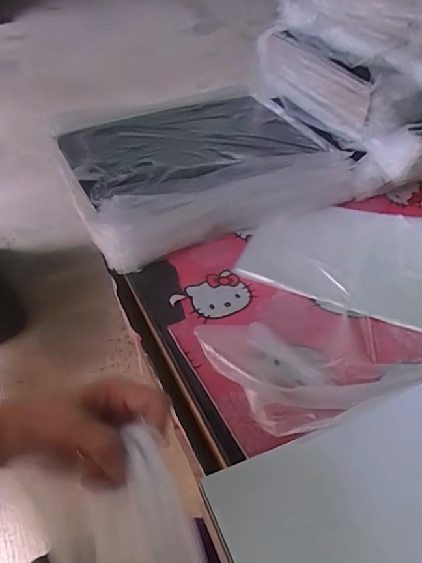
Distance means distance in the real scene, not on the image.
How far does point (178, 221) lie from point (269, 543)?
39.2cm

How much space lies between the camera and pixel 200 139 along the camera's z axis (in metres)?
0.739

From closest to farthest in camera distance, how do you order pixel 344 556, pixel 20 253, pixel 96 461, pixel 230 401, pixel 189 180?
pixel 96 461 → pixel 344 556 → pixel 230 401 → pixel 189 180 → pixel 20 253

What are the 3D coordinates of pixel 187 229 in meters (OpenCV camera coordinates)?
(-0.032, -0.072, 0.623)

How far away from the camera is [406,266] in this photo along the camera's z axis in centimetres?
62.6

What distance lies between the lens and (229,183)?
0.630 m

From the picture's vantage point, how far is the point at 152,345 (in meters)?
0.555

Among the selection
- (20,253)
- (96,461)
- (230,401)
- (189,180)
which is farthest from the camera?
(20,253)

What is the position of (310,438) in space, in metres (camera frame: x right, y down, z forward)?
(0.091, 0.145, 0.412)

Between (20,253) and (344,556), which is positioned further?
(20,253)

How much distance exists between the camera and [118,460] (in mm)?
293

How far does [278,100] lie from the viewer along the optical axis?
34.38 inches

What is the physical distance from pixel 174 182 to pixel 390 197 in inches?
15.42

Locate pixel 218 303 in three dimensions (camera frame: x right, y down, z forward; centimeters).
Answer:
(1.0, 2.9, 57.4)

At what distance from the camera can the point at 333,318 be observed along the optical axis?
1.841ft

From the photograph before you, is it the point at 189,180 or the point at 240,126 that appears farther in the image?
the point at 240,126

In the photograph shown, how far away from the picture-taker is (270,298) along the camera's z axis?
1.921ft

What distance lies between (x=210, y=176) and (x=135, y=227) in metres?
0.128

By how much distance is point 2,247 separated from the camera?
78.41 inches

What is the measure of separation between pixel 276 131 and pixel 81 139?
1.071 feet

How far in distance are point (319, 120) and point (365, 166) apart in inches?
5.59

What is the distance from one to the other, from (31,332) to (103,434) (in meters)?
1.657

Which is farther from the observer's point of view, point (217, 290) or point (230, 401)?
point (217, 290)
